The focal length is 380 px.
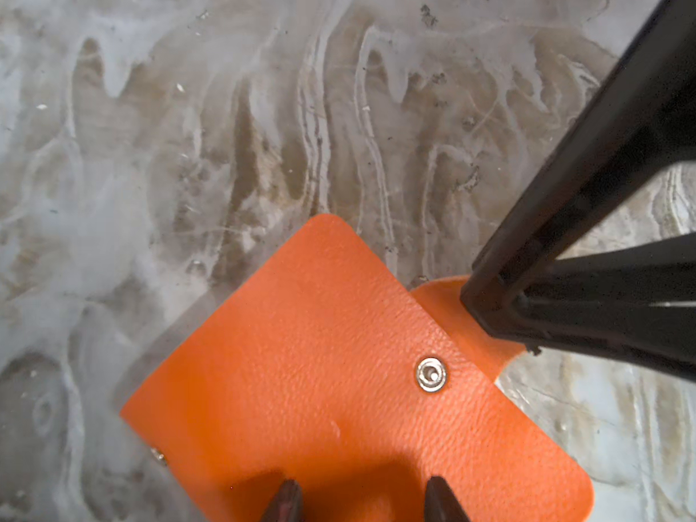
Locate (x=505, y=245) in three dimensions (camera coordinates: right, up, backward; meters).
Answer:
(0.033, 0.003, -0.080)

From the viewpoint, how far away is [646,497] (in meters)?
0.119

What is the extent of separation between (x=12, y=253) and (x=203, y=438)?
7.5cm

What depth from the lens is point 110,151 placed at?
0.410ft

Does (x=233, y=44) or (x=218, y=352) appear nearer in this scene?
(x=218, y=352)

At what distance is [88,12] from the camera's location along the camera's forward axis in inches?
5.35

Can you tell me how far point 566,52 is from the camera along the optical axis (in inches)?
6.34

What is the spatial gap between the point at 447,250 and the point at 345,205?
1.48 inches

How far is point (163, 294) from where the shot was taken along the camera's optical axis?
0.380 ft

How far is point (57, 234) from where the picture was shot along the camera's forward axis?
117mm

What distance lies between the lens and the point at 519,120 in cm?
14.9

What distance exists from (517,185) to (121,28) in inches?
5.71

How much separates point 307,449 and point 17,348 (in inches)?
3.28

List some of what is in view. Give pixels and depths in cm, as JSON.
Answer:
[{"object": "orange card holder", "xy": [326, 352], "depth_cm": 10.1}, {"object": "metal snap", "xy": [431, 374], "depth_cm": 10.1}]

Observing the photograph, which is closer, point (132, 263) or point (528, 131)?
point (132, 263)

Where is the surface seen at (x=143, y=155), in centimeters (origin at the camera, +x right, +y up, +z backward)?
(-6.4, 3.0, -12.6)

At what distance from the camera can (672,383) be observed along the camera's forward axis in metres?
0.131

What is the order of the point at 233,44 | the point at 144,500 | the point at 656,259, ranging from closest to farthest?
the point at 656,259
the point at 144,500
the point at 233,44
